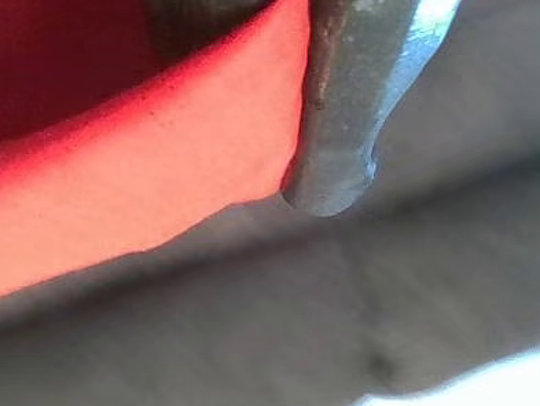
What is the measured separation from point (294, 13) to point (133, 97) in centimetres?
1.9

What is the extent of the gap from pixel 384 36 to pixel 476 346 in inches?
24.64

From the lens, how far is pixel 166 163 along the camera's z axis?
60mm

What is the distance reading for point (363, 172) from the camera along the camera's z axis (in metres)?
0.081

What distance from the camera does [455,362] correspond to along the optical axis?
0.622m

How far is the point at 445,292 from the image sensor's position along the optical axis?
1.989ft

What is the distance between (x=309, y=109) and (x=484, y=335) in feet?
2.025

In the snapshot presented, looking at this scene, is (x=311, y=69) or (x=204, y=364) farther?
(x=204, y=364)

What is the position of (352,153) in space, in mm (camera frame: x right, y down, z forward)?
(11, -7, 74)

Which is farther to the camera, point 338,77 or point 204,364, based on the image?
point 204,364

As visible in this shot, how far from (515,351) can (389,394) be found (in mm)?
151

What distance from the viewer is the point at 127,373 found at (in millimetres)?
518

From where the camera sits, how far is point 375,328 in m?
0.609

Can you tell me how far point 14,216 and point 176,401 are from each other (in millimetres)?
516

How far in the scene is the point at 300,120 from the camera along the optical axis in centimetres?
6.7

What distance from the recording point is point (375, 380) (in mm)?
625

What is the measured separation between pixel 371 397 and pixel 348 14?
638mm

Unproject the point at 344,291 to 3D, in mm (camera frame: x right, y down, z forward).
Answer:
(81, 98, 607)

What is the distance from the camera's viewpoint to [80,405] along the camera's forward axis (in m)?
0.504

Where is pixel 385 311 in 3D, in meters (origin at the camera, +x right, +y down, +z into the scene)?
(0.126, 0.120, 0.608)

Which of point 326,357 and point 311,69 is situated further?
point 326,357
